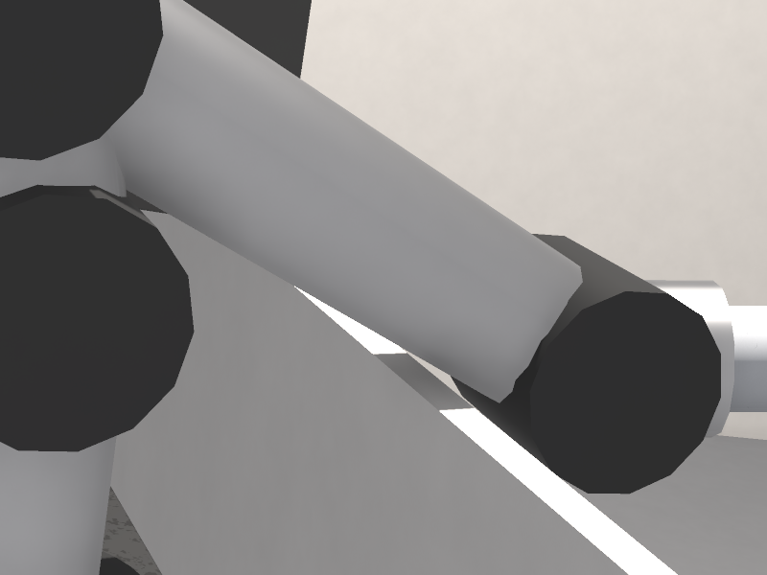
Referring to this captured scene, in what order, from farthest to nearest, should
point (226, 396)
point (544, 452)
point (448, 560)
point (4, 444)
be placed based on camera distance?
point (226, 396), point (544, 452), point (448, 560), point (4, 444)

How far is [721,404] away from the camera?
2.734 feet

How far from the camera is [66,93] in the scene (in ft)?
2.045

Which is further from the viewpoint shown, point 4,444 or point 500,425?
point 500,425

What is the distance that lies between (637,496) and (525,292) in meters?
3.221

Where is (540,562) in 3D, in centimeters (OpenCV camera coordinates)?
(6.1, 10.7, 66.9)

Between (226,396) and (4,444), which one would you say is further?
(226,396)

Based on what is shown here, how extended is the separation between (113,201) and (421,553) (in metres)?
0.231

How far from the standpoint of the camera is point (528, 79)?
417.4 centimetres

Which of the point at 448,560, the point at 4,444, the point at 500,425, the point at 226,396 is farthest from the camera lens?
the point at 226,396

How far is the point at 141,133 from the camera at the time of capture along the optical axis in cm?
66.7

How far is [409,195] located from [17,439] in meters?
0.200

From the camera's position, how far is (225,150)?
26.96 inches

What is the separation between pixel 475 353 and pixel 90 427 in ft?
0.661

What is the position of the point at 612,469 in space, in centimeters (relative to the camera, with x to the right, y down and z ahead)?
(10.9, 8.7, 81.9)

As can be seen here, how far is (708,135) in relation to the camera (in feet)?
14.084

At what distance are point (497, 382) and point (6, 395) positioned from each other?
0.829 feet

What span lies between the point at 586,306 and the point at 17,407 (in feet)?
0.901

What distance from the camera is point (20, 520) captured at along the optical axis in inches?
26.78

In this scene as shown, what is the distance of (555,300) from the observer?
0.796m

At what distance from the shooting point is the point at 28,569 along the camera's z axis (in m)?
0.687

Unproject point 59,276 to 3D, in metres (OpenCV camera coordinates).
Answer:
(-0.121, -0.004, 0.641)

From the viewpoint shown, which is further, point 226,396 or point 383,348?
point 226,396
